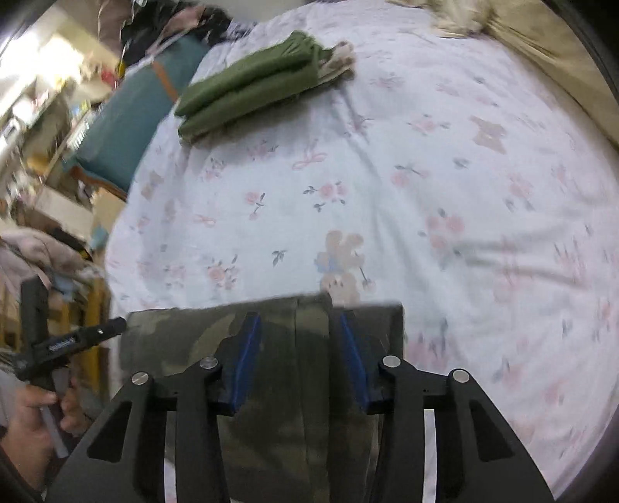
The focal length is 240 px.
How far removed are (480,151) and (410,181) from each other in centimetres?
10.2

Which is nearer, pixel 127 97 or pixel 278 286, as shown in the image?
pixel 278 286

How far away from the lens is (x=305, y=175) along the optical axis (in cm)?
28.8

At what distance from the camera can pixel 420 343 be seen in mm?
177

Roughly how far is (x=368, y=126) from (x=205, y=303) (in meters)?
0.311

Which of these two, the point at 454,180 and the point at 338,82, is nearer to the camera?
the point at 454,180

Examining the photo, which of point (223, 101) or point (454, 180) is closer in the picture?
point (454, 180)

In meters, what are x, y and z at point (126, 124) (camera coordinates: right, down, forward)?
(-0.447, -0.341, 0.416)

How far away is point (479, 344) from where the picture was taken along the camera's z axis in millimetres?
150

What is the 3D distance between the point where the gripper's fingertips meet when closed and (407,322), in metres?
0.112

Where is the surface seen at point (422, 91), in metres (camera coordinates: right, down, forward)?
(0.174, -0.237, 0.245)

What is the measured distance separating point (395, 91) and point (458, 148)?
13.7 cm

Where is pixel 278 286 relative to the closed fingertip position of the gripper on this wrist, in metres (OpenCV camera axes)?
(-0.025, -0.005, 0.125)

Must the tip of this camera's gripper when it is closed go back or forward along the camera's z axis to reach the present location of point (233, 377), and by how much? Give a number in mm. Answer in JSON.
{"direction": "back", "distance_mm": 59}

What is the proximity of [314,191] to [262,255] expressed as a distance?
9.7 cm

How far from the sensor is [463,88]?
0.218m

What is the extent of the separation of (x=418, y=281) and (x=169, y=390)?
202mm

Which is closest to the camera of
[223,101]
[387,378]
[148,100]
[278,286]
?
[387,378]

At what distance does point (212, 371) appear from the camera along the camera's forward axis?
0.238 feet

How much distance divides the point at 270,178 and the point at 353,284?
7.24 inches

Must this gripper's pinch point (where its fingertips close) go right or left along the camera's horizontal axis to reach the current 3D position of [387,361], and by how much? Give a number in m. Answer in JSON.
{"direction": "right", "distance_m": 0.030}

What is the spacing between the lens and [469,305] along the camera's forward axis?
16.6 centimetres

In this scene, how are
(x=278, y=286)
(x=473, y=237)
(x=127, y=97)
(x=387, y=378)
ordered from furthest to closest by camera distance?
(x=127, y=97), (x=278, y=286), (x=473, y=237), (x=387, y=378)

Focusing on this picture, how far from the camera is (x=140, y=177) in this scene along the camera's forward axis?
17.27 inches

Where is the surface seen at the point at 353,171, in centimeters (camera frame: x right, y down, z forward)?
(6.2, -10.0, 26.0)

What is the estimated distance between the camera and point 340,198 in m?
0.257

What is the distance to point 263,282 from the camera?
0.862 ft
